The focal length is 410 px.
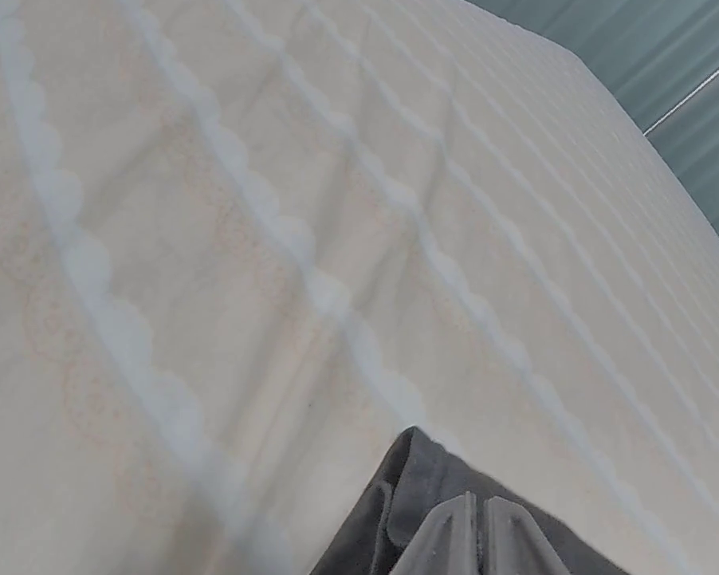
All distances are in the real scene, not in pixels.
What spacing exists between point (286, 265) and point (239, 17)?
20.2 centimetres

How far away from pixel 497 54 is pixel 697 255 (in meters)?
0.51

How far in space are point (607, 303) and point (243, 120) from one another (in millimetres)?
296

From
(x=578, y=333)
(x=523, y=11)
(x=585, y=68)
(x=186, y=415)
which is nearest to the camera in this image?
(x=186, y=415)

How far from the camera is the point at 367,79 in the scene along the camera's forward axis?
0.972ft

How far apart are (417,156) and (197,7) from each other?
179 mm

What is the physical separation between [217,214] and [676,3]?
1.72 m

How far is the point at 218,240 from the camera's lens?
0.554ft

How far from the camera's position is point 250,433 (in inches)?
5.36

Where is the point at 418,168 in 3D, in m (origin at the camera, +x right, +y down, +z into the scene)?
(0.036, -0.077, 0.263)

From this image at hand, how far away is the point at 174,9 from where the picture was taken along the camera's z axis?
0.764ft

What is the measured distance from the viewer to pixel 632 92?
47.76 inches

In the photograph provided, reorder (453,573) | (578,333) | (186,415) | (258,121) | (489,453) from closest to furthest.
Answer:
(453,573) → (186,415) → (489,453) → (258,121) → (578,333)

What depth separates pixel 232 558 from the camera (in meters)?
0.11

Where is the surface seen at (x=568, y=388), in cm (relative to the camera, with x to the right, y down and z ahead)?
(12.2, 6.1, 22.1)

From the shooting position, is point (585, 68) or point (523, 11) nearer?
point (585, 68)

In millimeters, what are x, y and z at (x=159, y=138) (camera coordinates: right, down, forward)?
(-91, -64, 178)

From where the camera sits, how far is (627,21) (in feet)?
3.78

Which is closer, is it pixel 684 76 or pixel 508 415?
pixel 508 415

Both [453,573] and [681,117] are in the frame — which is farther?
[681,117]

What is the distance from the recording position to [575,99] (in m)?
0.68

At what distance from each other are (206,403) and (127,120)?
0.13 meters

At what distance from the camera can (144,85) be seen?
190mm
